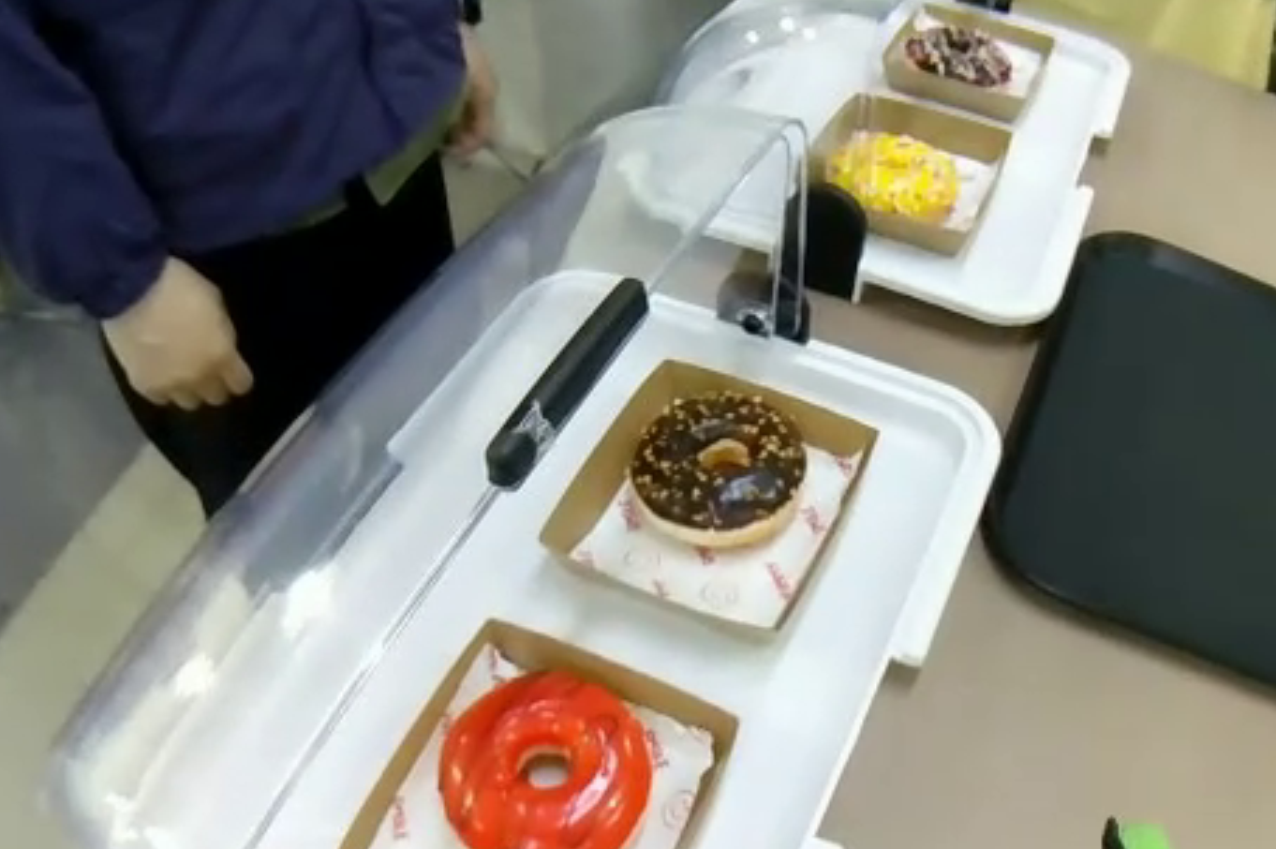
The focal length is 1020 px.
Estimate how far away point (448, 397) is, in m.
0.365
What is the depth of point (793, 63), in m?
0.565
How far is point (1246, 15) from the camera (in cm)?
115.1
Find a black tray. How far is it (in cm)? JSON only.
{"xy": [1201, 479], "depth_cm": 57.6}
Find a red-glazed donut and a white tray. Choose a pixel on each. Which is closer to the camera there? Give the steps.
Red-glazed donut: pixel (569, 825), depth ≈ 42.0 cm
White tray: pixel (1007, 276), depth ≈ 66.7 cm
Depths: 42.0 < 66.7
Answer: red-glazed donut
